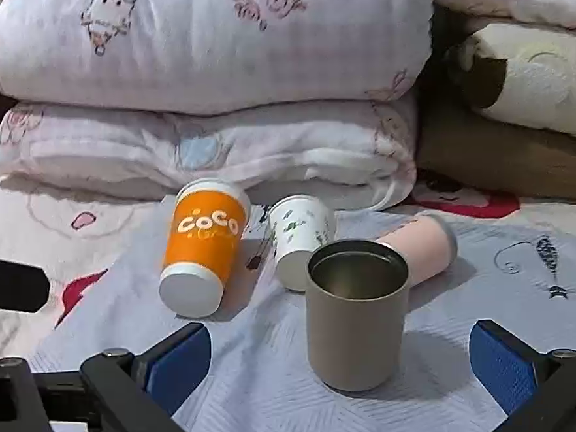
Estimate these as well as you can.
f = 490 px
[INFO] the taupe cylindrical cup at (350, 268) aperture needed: 7.0 cm
